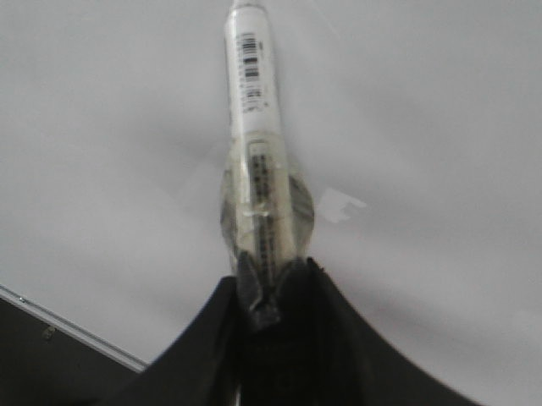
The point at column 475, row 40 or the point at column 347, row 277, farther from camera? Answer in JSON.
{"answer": "point at column 347, row 277"}
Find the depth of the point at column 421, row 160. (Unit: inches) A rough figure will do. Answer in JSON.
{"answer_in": 6}
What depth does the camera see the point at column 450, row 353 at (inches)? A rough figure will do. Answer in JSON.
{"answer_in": 8}
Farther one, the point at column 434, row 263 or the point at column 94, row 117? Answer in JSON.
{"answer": "point at column 94, row 117"}
